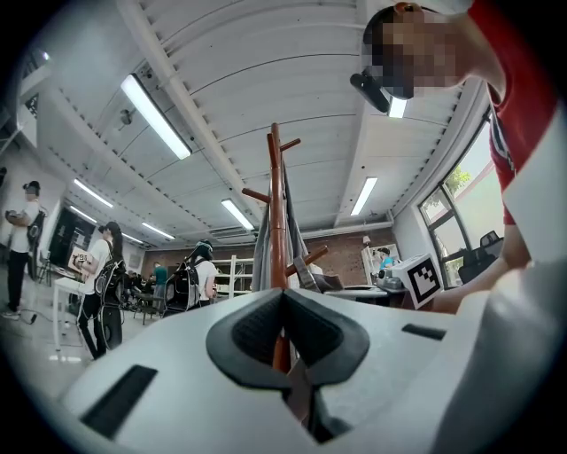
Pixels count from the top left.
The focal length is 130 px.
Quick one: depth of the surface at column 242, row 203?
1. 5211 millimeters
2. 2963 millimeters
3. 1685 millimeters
2.
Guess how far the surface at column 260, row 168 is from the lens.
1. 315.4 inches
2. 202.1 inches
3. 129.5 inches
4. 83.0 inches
4.
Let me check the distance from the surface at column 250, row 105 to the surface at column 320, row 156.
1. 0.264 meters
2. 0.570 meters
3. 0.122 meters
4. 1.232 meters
4.
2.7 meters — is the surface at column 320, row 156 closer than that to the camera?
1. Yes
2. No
1.
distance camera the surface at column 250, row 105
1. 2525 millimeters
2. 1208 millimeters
2.
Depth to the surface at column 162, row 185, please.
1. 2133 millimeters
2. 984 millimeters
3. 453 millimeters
1.
